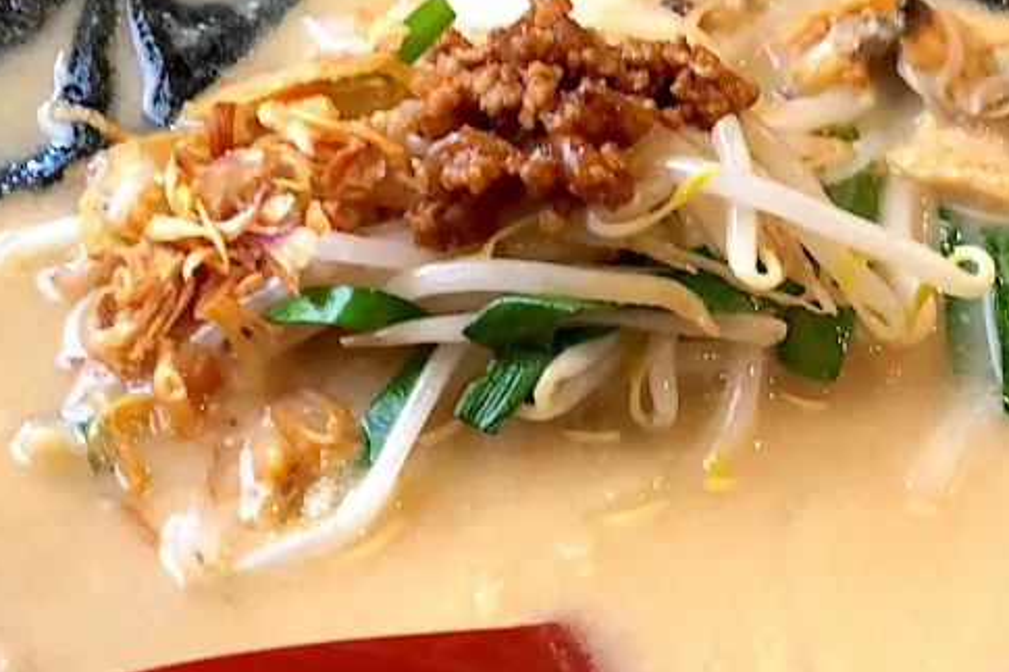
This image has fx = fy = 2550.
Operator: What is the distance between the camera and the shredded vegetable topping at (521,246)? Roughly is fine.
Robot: Its depth is about 301 mm.
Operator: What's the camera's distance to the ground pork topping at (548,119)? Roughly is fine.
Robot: Its depth is about 297 mm.
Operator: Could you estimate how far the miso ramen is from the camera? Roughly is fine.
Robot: The miso ramen sits about 300 mm away.
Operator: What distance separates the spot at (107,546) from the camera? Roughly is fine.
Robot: Maybe 295 mm.
